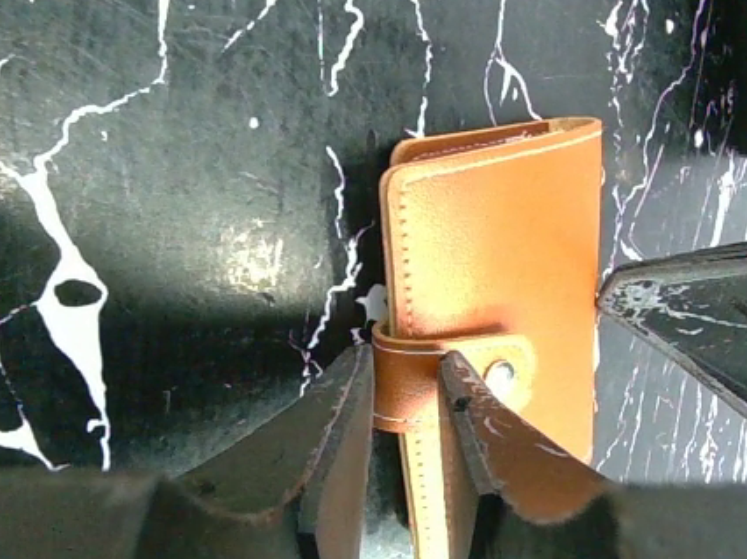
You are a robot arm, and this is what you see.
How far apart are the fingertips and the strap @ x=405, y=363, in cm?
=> 0.2
